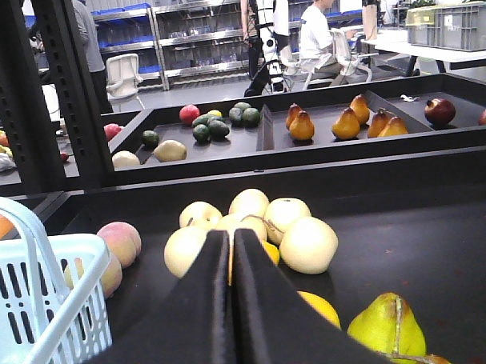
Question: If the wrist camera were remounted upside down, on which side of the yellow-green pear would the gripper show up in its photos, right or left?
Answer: right

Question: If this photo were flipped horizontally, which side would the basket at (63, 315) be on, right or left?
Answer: right

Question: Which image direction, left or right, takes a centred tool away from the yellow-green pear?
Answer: left

